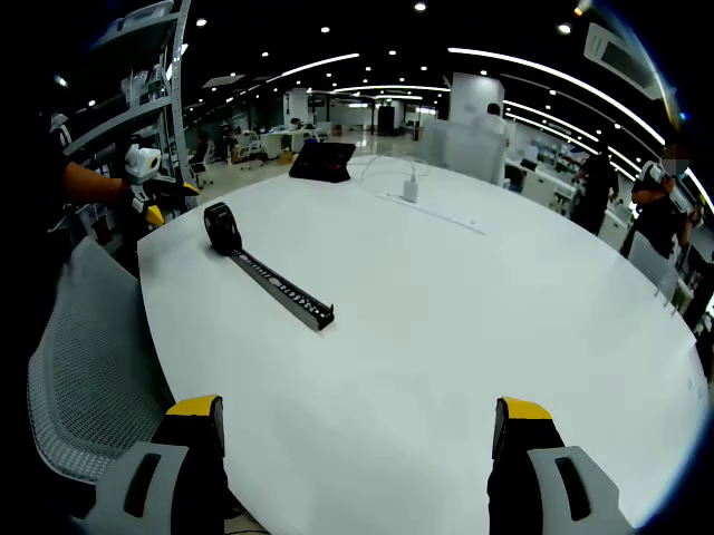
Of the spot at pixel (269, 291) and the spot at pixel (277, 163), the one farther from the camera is the spot at pixel (277, 163).
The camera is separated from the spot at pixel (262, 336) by 9.6 in.
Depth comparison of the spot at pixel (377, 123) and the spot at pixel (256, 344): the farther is the spot at pixel (377, 123).
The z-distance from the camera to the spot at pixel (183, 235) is 17.0 in.
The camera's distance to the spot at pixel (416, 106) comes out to 162.4 in.
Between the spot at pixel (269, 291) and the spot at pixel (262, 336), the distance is 2.8 in.
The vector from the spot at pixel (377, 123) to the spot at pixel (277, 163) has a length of 105.4 in.
